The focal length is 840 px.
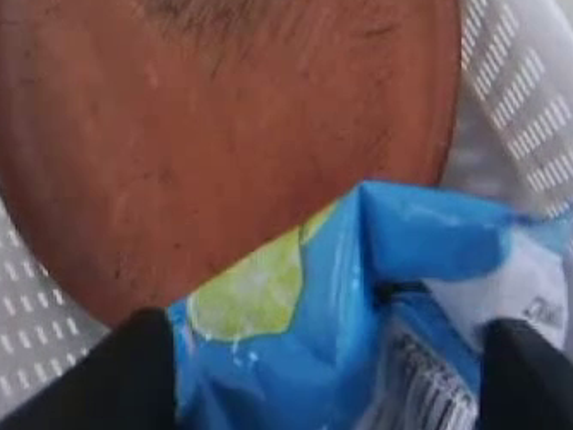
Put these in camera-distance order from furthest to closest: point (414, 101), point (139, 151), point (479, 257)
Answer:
point (139, 151) > point (414, 101) > point (479, 257)

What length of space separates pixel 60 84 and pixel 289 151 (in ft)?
0.230

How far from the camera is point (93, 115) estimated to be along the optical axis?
0.226m

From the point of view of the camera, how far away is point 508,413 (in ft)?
0.347

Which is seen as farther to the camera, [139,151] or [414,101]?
[139,151]

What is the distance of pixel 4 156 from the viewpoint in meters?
0.235

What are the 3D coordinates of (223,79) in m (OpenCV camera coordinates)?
(-0.016, -0.034, 0.209)

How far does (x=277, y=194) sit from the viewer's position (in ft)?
0.671

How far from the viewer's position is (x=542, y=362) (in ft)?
0.338

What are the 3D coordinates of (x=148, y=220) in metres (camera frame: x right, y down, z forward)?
(-0.036, 0.001, 0.222)

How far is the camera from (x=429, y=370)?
0.107 metres

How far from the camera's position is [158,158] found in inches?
8.62

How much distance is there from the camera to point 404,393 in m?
0.108

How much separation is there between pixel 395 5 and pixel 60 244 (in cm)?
11.2

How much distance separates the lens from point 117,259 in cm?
22.5

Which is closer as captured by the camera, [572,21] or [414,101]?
[414,101]

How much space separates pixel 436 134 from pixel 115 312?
99 mm

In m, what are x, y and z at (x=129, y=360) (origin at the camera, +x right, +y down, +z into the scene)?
(-0.019, 0.017, 0.102)

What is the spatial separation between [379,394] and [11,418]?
0.142ft

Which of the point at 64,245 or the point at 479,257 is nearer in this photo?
the point at 479,257

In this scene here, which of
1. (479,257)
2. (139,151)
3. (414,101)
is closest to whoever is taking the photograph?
(479,257)
